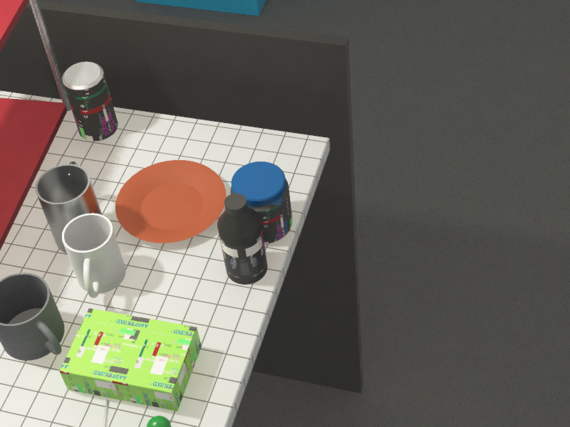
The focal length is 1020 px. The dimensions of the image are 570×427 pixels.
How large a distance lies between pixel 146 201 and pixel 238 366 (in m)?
0.341

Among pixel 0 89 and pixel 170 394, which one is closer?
pixel 170 394

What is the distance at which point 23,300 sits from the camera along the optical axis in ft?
4.752

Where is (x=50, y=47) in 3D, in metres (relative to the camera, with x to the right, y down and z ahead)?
(-0.376, -0.267, 1.642)

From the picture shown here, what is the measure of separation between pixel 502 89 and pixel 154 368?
198.0 centimetres

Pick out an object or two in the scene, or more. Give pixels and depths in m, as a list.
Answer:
- jar (266, 197): 1.444 m
- plate (170, 201): 1.582 m

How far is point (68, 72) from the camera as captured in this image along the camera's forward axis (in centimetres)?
162.1

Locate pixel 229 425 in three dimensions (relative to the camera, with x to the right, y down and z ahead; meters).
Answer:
(-0.073, 0.276, 1.336)

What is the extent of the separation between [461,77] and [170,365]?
197.9 centimetres

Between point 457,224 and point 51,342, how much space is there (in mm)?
1564

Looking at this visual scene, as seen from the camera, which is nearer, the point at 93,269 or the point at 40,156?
the point at 93,269

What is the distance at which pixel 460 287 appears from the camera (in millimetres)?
2578

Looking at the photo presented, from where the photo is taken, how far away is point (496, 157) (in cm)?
286.2

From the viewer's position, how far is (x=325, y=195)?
190.0cm

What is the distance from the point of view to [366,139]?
2.948 metres

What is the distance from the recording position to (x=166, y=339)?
1360mm

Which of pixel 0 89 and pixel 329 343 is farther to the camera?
pixel 329 343

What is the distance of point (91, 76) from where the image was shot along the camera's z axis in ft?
5.286
